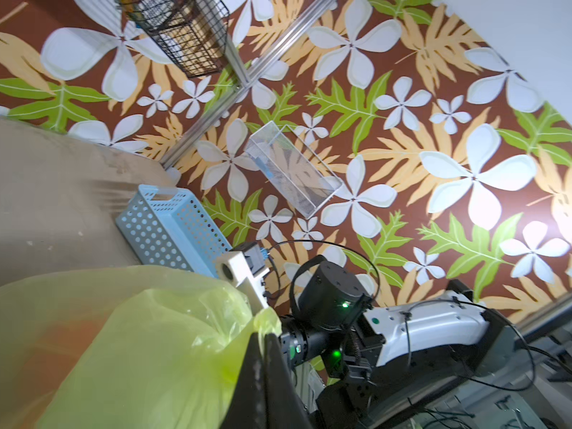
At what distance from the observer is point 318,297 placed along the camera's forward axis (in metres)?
0.289

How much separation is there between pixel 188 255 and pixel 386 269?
0.572m

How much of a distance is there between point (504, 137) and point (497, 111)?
70 millimetres

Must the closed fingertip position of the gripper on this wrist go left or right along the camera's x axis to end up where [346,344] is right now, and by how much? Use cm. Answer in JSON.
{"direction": "right", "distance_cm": 8.5}

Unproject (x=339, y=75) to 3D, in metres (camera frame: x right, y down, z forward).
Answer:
(0.161, -0.406, 0.770)

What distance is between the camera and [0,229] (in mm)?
256

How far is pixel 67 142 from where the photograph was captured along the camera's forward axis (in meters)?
0.445

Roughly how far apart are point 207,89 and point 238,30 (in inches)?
6.94

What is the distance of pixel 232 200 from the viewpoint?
2.688 feet

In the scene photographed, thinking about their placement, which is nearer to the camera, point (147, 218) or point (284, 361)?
point (284, 361)

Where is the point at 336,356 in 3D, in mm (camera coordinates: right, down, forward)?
(63, 172, 320)

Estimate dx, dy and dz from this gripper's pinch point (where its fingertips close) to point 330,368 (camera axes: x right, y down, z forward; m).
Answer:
(0.066, 0.141, 0.231)

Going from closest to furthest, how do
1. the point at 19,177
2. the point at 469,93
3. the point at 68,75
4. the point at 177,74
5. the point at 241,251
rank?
1. the point at 241,251
2. the point at 19,177
3. the point at 68,75
4. the point at 177,74
5. the point at 469,93

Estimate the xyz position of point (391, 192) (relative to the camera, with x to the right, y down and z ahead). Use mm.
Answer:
(309, -61, 751)

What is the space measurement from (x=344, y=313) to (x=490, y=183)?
0.680 m

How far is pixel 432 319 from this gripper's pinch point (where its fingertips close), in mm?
369

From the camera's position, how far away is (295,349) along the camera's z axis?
0.909 feet

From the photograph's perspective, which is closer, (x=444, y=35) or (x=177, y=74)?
(x=177, y=74)

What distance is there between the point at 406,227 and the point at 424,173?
6.07 inches

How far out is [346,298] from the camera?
279mm

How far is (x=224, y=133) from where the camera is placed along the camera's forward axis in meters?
0.822

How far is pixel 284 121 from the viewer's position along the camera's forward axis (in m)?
0.792

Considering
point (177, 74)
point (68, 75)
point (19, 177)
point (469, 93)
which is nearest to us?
point (19, 177)

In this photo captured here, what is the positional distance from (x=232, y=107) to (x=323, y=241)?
0.526 m

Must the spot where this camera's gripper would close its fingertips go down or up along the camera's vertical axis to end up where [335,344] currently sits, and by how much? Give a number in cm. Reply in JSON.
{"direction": "down", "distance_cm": 10.9}

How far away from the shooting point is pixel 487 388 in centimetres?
74.5

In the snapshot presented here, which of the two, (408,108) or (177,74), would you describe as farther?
(408,108)
